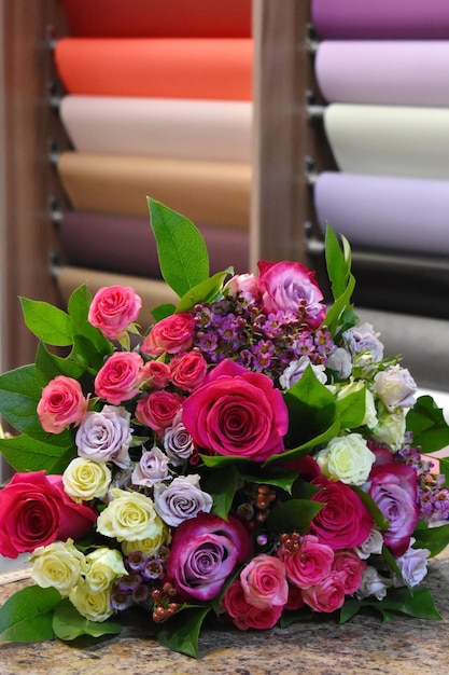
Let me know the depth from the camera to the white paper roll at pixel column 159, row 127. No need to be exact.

Roughly 4.1 meters

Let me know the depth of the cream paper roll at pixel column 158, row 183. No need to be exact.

Roughly 4.1 meters

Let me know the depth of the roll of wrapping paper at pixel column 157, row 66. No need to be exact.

Roughly 4.1 meters

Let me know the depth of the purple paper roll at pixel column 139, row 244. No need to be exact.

Roughly 4.2 meters

